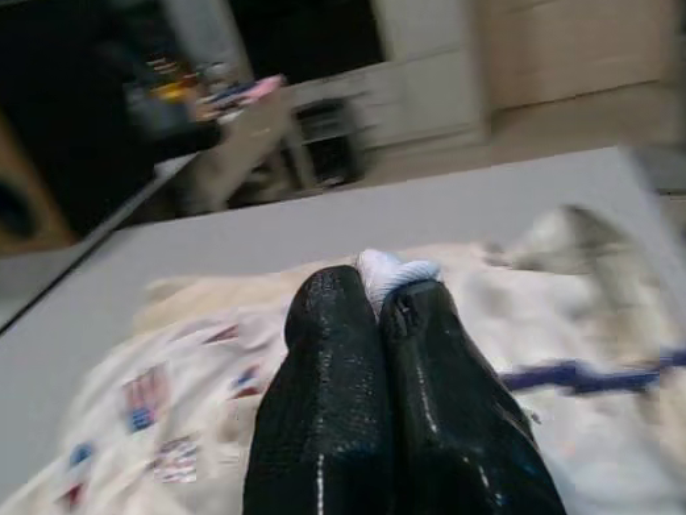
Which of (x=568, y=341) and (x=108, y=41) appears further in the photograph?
(x=108, y=41)

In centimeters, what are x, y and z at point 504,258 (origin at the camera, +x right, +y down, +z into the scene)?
(11.2, 0.1, 37.3)

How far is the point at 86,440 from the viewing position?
36.1cm

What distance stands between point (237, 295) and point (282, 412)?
1.533 ft

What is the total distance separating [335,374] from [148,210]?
976 mm

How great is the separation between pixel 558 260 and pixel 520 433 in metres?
0.317

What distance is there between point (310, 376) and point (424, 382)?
14 mm

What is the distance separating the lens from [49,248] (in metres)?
0.860

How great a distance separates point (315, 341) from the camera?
0.073 metres

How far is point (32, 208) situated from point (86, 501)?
648mm

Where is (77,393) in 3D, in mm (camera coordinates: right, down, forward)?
(-251, 128, 496)

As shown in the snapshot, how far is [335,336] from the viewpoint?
7.3 centimetres

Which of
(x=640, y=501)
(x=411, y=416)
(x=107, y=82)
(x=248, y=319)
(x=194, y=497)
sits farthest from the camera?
(x=107, y=82)

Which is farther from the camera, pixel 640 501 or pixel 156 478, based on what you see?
pixel 156 478

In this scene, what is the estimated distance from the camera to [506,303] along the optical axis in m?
0.319

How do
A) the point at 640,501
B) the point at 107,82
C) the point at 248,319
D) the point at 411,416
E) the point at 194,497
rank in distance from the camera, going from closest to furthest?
the point at 411,416
the point at 640,501
the point at 194,497
the point at 248,319
the point at 107,82

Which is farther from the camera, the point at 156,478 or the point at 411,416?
the point at 156,478

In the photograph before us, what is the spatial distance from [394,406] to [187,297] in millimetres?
494

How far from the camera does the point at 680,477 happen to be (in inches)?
8.79

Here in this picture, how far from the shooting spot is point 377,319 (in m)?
0.085

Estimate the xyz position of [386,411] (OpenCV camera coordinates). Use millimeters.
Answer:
(5, 19, 64)

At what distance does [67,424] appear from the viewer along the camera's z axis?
0.459m

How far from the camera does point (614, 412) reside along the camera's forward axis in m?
0.252
